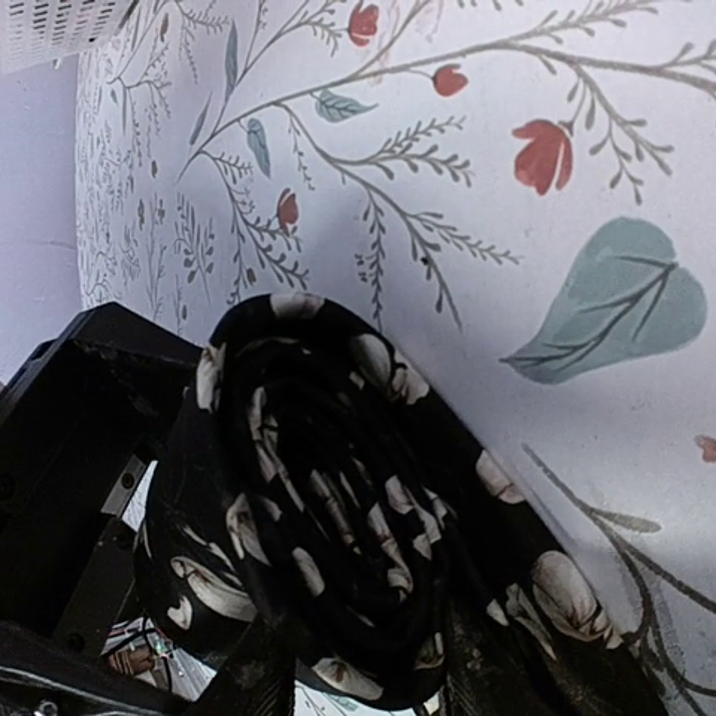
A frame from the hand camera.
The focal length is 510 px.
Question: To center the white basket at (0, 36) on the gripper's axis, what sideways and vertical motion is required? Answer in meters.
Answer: It's 0.200m to the left and 0.164m up.

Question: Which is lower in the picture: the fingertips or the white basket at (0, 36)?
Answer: In the picture, the fingertips appear lower than the white basket at (0, 36).

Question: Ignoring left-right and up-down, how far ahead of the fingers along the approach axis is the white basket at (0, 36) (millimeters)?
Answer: The white basket at (0, 36) is 191mm ahead.

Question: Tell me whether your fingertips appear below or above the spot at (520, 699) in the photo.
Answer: In the photo, the fingertips are above the spot at (520, 699).

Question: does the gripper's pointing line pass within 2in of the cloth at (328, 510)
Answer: yes

